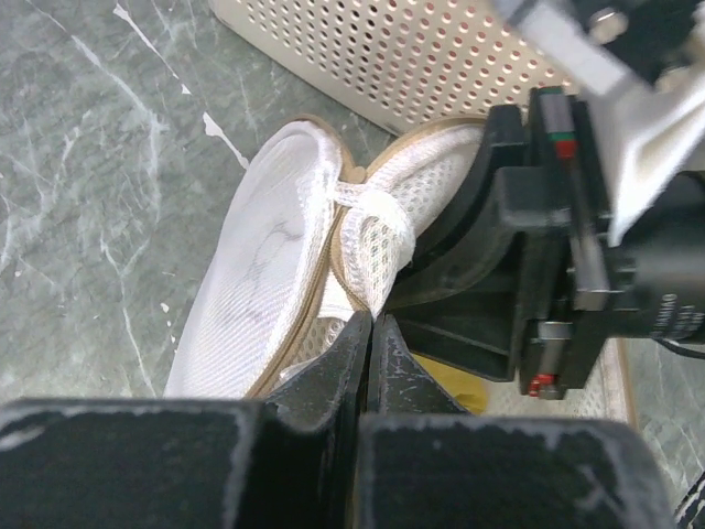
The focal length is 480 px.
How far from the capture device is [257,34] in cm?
35.8

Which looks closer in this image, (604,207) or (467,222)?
(604,207)

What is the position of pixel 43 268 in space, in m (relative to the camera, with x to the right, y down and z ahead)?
(-0.193, 0.003, 0.315)

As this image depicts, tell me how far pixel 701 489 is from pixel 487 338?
26.8 centimetres

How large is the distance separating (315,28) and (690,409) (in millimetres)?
380

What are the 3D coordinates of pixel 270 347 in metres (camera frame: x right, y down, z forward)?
(-0.027, 0.028, 0.164)

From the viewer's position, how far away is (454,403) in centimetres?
8.1

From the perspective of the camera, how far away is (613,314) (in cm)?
12.8

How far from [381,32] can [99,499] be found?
29.0 centimetres

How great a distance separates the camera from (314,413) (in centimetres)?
7.5

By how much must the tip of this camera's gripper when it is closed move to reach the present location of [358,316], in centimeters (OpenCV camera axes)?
(-0.6, -0.4, -1.3)

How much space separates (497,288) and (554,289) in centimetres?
1.9

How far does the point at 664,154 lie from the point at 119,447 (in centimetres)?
11.7

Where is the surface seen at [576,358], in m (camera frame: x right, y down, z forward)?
(0.074, 0.031, 0.150)

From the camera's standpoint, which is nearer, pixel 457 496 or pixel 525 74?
pixel 457 496

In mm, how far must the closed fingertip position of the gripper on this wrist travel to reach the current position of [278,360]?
37

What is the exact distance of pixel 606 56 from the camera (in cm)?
9.6

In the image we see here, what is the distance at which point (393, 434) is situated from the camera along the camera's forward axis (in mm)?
33

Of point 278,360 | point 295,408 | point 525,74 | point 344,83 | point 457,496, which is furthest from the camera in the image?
point 344,83

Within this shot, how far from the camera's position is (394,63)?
29.4 cm

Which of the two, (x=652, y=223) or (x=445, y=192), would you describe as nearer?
(x=652, y=223)

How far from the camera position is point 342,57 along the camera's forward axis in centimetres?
31.7

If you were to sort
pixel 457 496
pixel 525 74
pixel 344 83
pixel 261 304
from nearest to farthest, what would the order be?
pixel 457 496 < pixel 261 304 < pixel 525 74 < pixel 344 83

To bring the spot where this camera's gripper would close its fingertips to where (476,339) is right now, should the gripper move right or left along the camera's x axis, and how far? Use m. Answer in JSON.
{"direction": "right", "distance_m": 0.041}

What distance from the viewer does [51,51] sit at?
364 millimetres

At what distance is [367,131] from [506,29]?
15.9 centimetres

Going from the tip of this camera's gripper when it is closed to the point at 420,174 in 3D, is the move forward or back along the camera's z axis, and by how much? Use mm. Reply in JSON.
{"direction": "forward", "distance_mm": 25}
